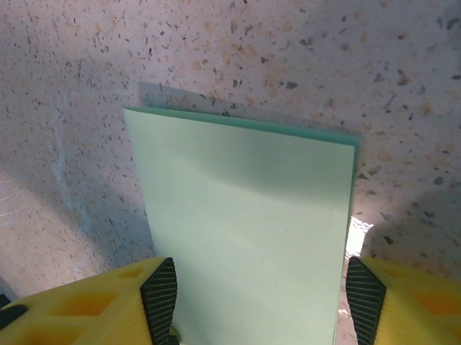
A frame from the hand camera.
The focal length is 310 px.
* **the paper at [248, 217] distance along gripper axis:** 1.1 inches
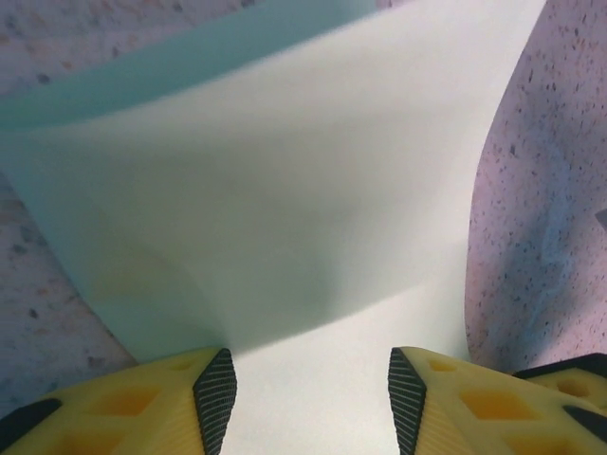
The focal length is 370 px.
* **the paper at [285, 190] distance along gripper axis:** 0.8 inches
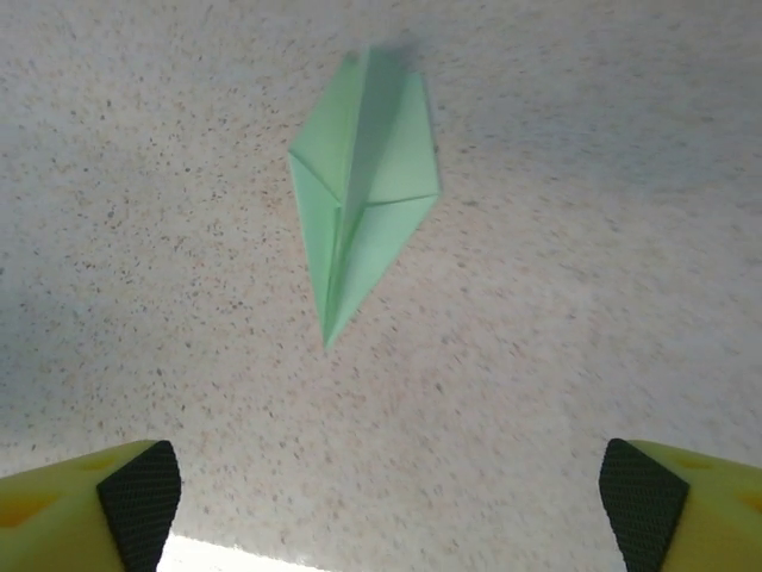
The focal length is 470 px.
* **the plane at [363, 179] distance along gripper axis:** 10.3 inches
